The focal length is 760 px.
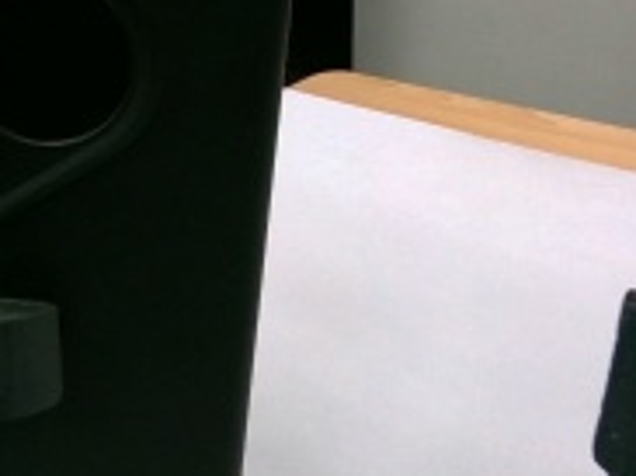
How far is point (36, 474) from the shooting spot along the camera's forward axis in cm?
15.6

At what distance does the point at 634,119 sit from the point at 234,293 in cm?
154.3

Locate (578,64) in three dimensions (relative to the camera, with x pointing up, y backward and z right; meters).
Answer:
(0.328, -1.564, 0.483)

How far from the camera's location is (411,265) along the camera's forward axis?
393mm

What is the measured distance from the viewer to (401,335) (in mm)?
345

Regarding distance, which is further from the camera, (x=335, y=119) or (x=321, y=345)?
(x=335, y=119)

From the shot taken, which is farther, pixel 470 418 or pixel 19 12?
pixel 470 418

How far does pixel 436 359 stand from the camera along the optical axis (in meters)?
0.331

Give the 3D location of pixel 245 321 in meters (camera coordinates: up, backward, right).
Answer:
(-0.017, -0.148, -0.015)

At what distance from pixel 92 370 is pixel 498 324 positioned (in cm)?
23.7

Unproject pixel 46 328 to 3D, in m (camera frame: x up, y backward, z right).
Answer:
(-0.017, -0.136, -0.051)

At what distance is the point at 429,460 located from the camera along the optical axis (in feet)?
0.930

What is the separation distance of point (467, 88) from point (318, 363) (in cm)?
148.8

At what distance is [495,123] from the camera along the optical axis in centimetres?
57.3

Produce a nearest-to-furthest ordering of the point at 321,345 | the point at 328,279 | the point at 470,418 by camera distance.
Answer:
the point at 470,418
the point at 321,345
the point at 328,279

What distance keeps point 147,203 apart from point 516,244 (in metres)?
0.297

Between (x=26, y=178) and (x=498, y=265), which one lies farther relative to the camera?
(x=498, y=265)

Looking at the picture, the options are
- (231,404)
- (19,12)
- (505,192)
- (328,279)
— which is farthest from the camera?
(505,192)

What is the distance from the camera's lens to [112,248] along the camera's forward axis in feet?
0.450

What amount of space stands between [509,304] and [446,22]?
1434 millimetres

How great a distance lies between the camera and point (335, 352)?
33.7 cm

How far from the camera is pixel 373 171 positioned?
0.480 meters
